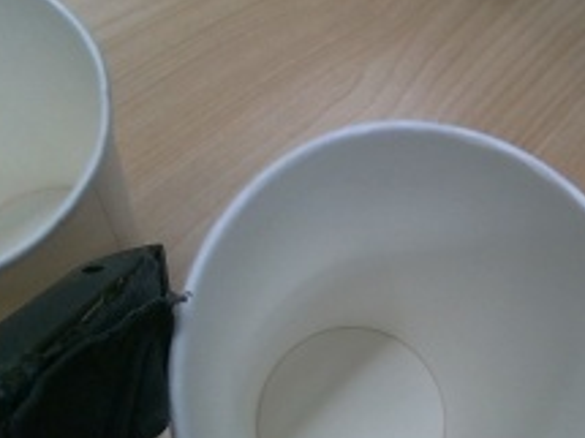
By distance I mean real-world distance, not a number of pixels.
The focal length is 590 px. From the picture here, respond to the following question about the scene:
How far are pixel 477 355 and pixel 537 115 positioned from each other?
0.424ft

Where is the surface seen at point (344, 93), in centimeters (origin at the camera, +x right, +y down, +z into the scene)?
(2.2, -5.1, 24.7)

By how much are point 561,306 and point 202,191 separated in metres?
0.14

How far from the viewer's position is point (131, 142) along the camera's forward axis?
0.23 m

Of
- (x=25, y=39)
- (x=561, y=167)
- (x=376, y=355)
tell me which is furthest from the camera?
(x=561, y=167)

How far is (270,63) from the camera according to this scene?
0.824 feet

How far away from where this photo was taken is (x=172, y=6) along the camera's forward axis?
10.27 inches

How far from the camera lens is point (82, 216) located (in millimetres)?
130

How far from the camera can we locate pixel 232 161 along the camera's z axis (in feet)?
0.76

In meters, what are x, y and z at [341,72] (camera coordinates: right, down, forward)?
(0.021, -0.061, 0.251)

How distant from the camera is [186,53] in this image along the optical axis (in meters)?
0.25

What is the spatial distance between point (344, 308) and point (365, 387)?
1.16 inches

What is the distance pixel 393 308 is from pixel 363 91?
0.338 ft

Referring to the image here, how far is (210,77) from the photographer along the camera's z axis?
24.7 centimetres

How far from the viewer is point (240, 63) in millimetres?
250

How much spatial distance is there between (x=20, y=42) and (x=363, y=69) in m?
0.14

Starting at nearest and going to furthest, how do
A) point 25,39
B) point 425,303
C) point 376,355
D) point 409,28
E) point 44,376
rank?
point 44,376 < point 25,39 < point 425,303 < point 376,355 < point 409,28

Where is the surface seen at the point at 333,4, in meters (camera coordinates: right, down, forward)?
(0.019, -0.094, 0.266)

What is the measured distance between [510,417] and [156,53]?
191 millimetres

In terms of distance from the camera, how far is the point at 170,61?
0.25 m

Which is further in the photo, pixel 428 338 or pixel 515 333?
pixel 428 338

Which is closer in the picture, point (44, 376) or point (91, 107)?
point (44, 376)

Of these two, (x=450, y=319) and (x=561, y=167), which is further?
(x=561, y=167)
